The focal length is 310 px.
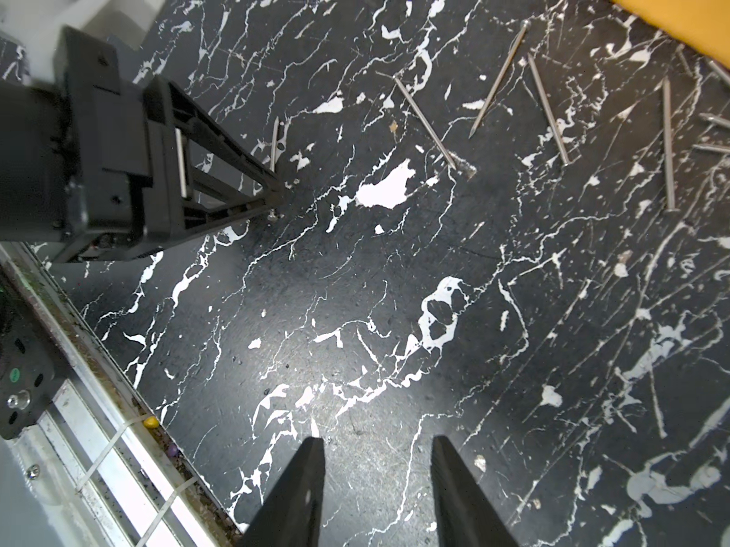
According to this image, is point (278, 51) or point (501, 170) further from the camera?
point (278, 51)

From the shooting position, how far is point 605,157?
170mm

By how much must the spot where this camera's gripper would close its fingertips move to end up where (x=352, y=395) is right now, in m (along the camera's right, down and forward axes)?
(-0.012, 0.018, 0.093)

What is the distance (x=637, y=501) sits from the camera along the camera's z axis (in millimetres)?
143

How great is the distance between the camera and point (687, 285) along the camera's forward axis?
0.150m

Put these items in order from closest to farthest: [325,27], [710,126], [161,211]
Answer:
1. [161,211]
2. [710,126]
3. [325,27]

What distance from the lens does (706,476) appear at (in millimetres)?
137

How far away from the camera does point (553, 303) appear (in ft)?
0.543

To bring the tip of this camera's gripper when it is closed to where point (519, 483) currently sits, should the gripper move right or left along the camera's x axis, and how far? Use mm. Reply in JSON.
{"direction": "right", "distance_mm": 77}

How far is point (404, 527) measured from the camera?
0.169 meters

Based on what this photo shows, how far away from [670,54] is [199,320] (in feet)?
1.091

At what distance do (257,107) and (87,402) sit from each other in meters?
0.246

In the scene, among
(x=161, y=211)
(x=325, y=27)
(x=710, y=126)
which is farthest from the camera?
(x=325, y=27)

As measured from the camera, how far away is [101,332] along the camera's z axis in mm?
247

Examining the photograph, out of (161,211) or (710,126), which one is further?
(710,126)

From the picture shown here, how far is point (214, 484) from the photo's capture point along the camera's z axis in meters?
0.203

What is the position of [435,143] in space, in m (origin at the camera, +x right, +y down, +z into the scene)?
(0.045, -0.077, 0.195)

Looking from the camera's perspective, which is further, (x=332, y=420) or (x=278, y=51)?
(x=278, y=51)

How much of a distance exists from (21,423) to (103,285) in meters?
0.112

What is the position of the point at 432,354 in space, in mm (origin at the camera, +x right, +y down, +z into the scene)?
(40, 45, 179)

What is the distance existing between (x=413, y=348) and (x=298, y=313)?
7.9 centimetres

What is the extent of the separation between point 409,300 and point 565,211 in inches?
3.98

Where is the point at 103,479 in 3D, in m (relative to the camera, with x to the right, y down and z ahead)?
(-0.192, 0.142, 0.232)

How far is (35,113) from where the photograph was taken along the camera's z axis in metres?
0.114

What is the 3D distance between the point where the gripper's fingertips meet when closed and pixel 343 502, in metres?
0.114

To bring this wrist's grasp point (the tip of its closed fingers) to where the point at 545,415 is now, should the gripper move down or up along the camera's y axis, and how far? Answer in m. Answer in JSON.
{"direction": "down", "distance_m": 0.019}

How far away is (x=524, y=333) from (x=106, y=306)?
0.304 metres
